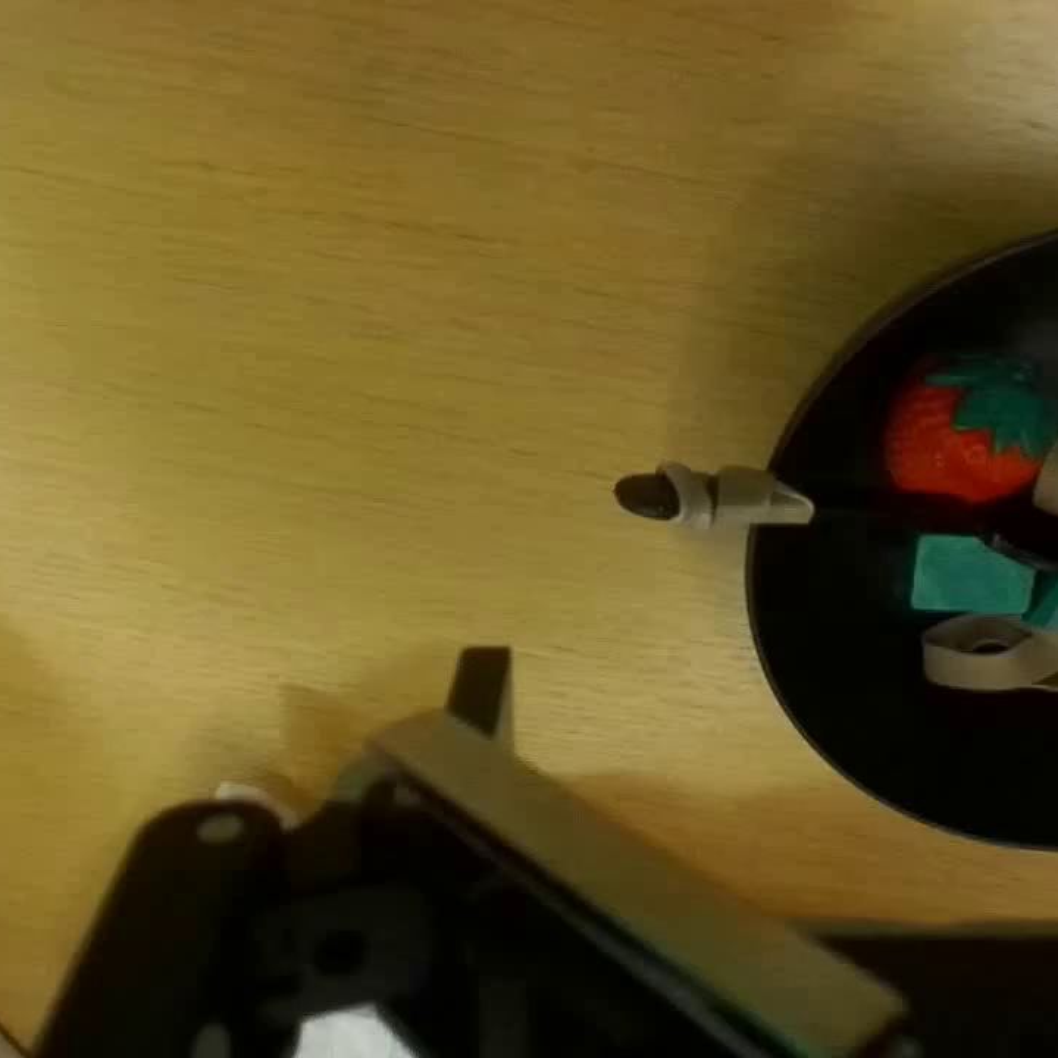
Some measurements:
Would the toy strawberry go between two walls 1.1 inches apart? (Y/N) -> N
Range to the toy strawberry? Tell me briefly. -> Estimated at 11 inches.
